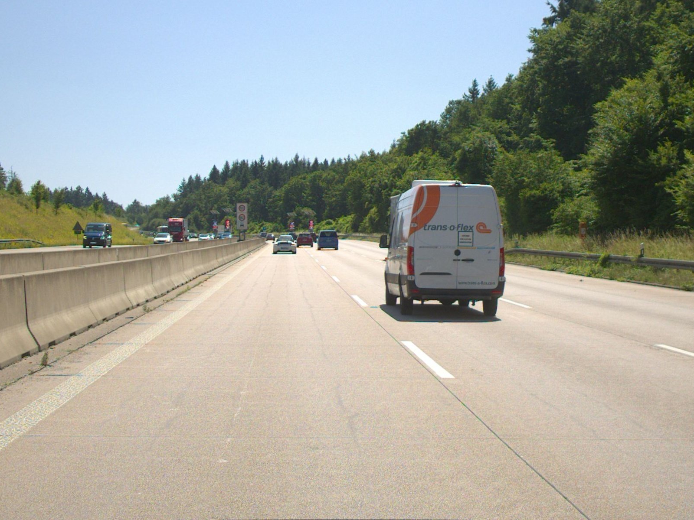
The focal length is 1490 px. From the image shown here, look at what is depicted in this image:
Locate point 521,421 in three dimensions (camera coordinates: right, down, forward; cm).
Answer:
(154, 142, 1312)

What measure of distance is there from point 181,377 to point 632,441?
21.3ft

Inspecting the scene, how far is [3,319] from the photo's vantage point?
56.2 feet

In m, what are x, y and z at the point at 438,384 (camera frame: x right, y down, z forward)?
(1.02, 1.37, 16.46)

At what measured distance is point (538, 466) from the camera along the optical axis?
1056 cm

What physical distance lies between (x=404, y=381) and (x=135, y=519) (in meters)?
8.52

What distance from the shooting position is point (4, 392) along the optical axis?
1501 cm

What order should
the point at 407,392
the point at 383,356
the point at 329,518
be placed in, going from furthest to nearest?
the point at 383,356 > the point at 407,392 > the point at 329,518

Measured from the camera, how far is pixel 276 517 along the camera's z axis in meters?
8.50

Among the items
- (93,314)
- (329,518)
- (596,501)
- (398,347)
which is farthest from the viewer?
(93,314)

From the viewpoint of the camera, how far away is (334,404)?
14.3 m

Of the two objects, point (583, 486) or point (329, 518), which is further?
point (583, 486)

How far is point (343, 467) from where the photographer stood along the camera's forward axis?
34.1 ft

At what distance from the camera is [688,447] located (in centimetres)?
1165

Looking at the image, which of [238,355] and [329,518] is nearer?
[329,518]

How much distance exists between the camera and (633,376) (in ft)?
57.9

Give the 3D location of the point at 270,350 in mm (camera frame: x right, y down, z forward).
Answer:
(-1074, 1270, 20945)

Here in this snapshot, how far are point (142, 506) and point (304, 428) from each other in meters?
3.77

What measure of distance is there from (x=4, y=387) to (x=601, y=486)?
7.90 m

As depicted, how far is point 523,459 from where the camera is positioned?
10.8 metres

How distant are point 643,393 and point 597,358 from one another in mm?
4480

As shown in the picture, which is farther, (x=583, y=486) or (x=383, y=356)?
(x=383, y=356)

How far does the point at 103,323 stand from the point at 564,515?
16.8 meters
